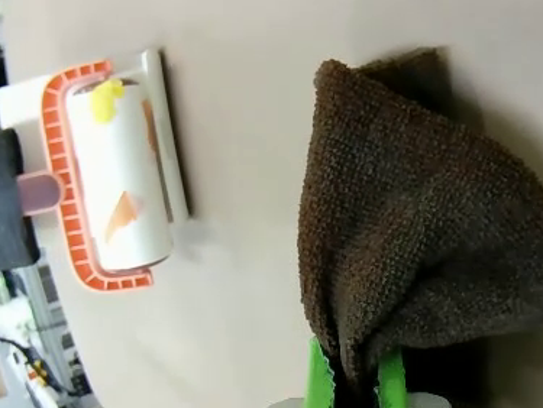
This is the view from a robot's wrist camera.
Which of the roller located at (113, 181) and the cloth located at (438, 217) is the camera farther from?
roller
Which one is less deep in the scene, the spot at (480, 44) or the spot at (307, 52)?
spot at (480, 44)
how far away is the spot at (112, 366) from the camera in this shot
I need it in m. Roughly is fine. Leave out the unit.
0.60
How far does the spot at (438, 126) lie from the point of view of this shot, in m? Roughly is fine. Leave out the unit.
0.13
